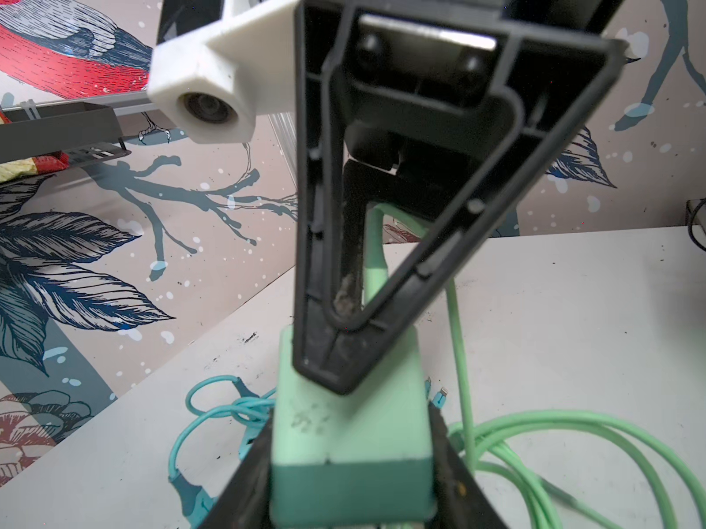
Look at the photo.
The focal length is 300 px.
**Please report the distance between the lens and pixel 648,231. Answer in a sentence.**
The depth is 40.1 cm.

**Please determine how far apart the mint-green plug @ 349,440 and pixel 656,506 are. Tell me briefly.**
22.6 cm

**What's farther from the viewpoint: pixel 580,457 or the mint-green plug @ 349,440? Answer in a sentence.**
Pixel 580,457 is farther.

